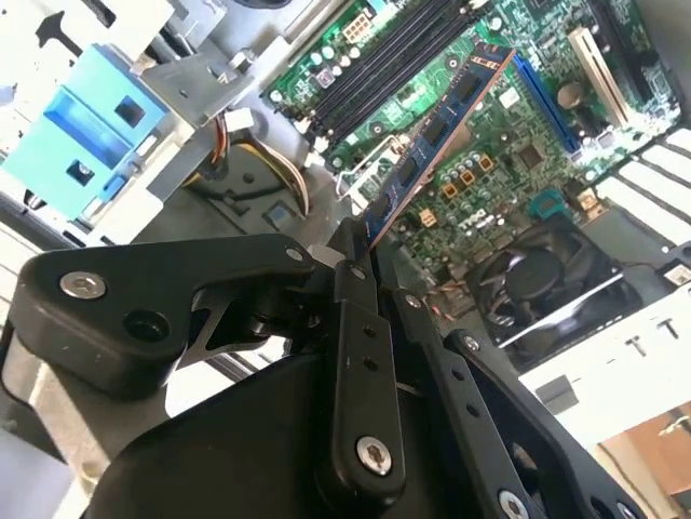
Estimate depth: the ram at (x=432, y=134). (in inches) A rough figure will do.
Maybe 5 inches.
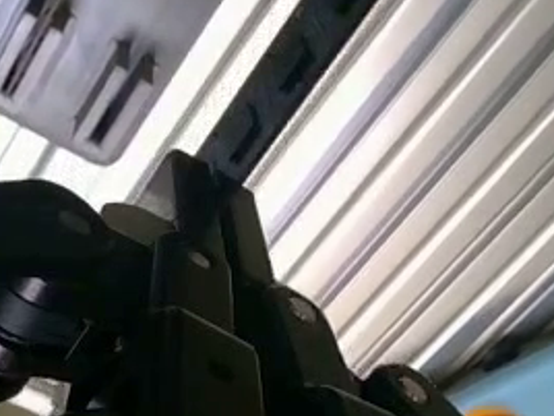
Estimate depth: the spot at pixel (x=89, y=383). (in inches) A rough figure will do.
Maybe 4 inches.
